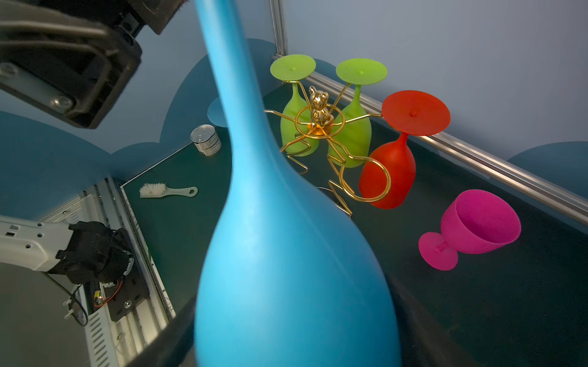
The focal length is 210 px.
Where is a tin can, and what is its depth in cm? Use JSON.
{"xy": [206, 139], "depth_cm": 63.2}
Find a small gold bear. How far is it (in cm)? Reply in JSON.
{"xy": [318, 106], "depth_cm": 25.6}
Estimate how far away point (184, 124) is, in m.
0.737
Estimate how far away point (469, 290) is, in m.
0.395
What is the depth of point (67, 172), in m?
0.586
